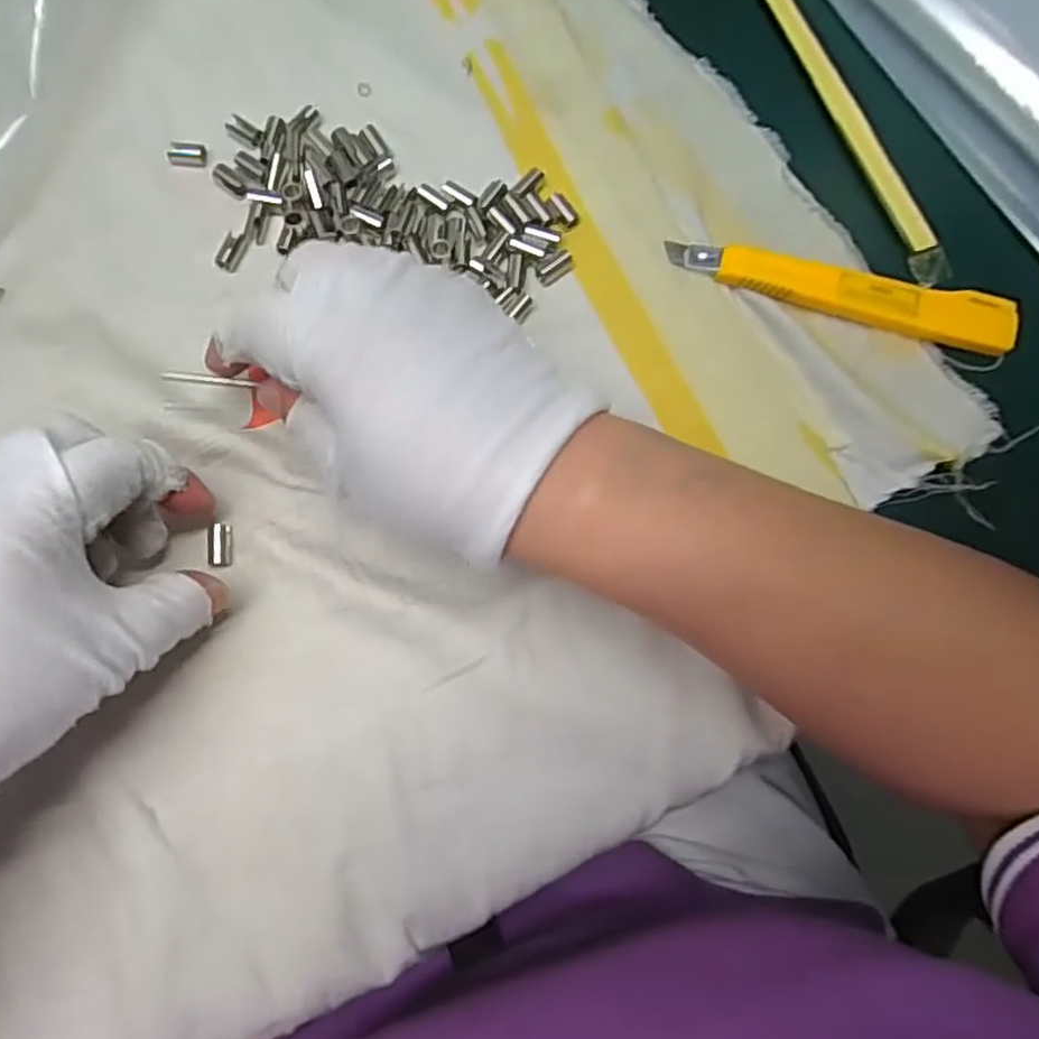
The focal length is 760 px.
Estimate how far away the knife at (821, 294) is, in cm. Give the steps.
Edges: (669, 260), (1019, 331)
Actual span across the view ≈ 14.0 cm
Span in the image = sqrt((1019 - 669)^2 + (331 - 260)^2) = 357 px
Distance = focal length * actual span / span in the image = 760 * 14.0 / 357 = 29.8 cm
